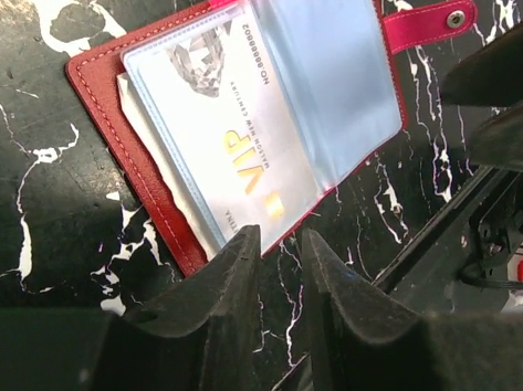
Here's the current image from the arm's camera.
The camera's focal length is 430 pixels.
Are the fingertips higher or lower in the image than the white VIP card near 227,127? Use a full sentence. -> In the image, the fingertips appear lower than the white VIP card near 227,127.
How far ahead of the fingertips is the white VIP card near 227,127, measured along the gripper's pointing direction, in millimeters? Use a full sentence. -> The gripper's remaining advance to be level with the white VIP card near 227,127 is 42 millimeters.
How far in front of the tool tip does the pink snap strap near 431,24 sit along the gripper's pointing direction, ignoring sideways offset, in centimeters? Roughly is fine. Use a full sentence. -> The remaining forward travel before the fingers are even with the pink snap strap near 431,24 is 14 centimeters.
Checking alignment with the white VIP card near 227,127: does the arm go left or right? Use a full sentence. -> Relative to my fingers, the white VIP card near 227,127 is on my left.
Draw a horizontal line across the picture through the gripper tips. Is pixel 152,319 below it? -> Yes.
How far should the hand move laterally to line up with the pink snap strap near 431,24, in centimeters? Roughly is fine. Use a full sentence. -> The left-right offset of the pink snap strap near 431,24 with respect to the end effector is 8 centimeters to the right.
